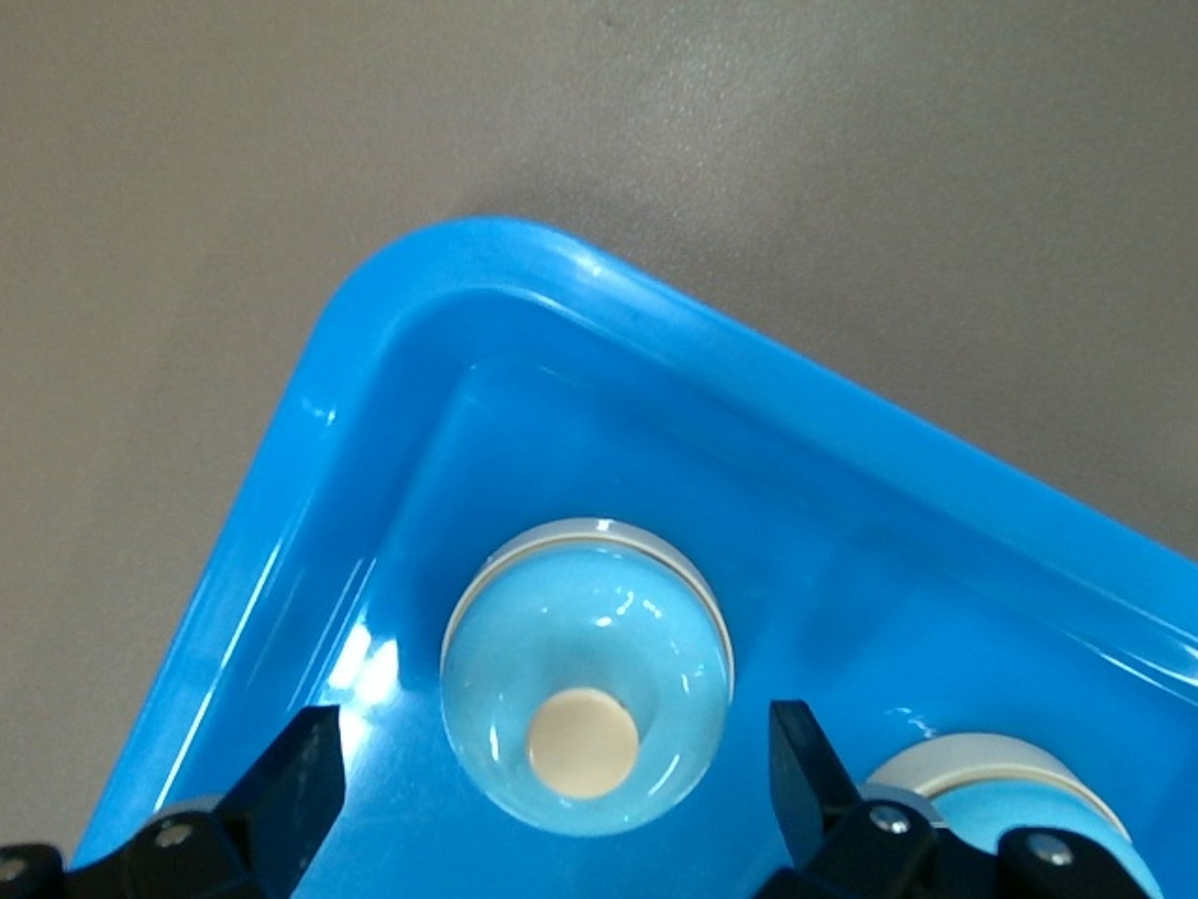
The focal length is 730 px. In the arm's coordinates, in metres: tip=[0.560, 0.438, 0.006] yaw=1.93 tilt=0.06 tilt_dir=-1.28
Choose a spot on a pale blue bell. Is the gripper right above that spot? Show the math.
Pale blue bell: pixel (586, 677)
Where the gripper would land: (555, 716)
Gap right in the image ≈ 0.010 m
Gap up in the image ≈ 0.021 m
Image right, in the arm's axes = (cos(yaw), sin(yaw)) = (cos(1.93), sin(1.93)) = (-0.352, 0.936)
Image up, in the arm's axes = (-sin(yaw), cos(yaw)) = (-0.936, -0.352)
Move = gap right · image right + gap up · image up = 0.010 · (-0.352, 0.936) + 0.021 · (-0.936, -0.352) = (-0.023, 0.002) m
Target = tip + move = (0.560, 0.438) + (-0.023, 0.002) = (0.537, 0.440) m
Distance to move = √((-0.023)² + 0.002²) = 0.023 m
Lined up (within 0.02 m)? 0.023 ≥ 0.02, so no
